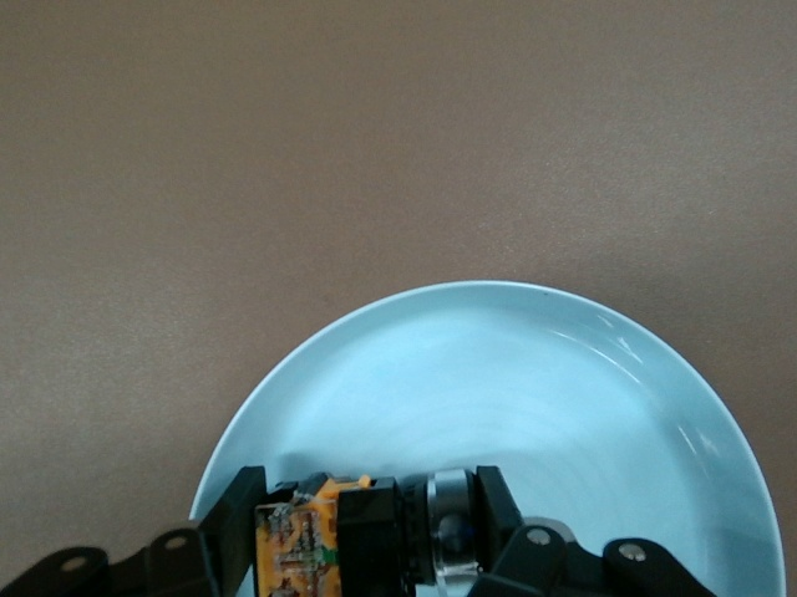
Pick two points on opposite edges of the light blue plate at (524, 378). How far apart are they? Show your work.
Physical size ≈ 15.6 cm
Edge pixels: (260, 385), (753, 459)
Apparent size = √((753 - 260)² + (459 - 385)²) = 499 px
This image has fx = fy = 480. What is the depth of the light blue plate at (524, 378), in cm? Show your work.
Depth = focal length · physical size / apparent size = 480 · 15.6 / 499 = 15.0 cm
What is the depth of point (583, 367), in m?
0.166
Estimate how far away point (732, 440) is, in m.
0.151
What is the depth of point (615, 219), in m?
0.176
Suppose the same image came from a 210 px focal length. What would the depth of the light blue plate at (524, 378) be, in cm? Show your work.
Depth = focal length · physical size / apparent size = 210 · 15.6 / 499 = 6.6 cm
